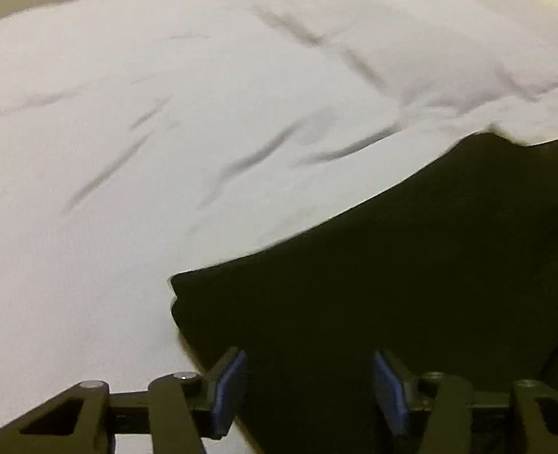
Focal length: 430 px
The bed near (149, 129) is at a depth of 48.7 centimetres.
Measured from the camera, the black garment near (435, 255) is 27.8 centimetres away.
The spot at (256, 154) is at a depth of 46.0 centimetres.
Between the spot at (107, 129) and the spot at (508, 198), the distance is 44.6 centimetres.
